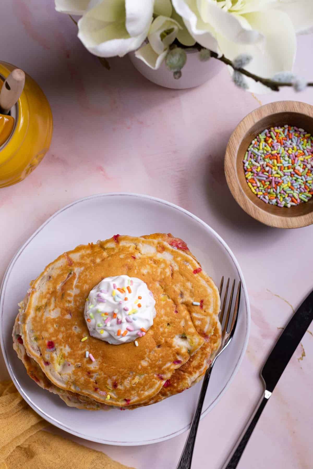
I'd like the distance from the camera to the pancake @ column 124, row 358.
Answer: 60.9 centimetres.
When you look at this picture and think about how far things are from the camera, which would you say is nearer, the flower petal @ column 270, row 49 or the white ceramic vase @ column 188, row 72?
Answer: The flower petal.
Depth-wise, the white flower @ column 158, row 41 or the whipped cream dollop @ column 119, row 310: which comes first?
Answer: The white flower.
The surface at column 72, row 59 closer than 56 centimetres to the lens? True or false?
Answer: False.
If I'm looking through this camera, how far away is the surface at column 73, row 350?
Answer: 61.6 centimetres.
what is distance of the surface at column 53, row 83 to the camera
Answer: 70.3 centimetres.
